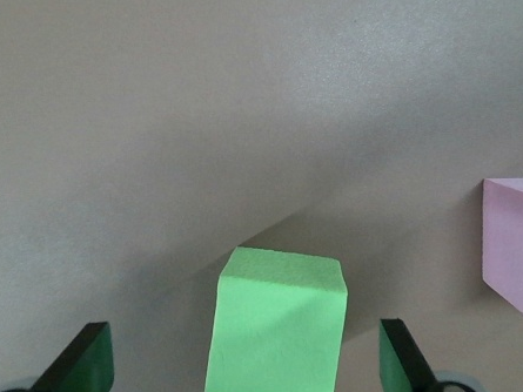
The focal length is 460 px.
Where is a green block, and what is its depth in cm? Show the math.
Position in the image: (280, 301)
Endpoints: (214, 321), (341, 337)
Span in the image = √((341 − 214)² + (337 − 321)²) = 128 px
Actual span ≈ 5.9 cm
Depth = focal length × actual span / span in the image = 460 × 5.9 / 128 = 21.2 cm
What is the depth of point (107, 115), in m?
0.266
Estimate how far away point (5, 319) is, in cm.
28.2
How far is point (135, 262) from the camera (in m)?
0.274
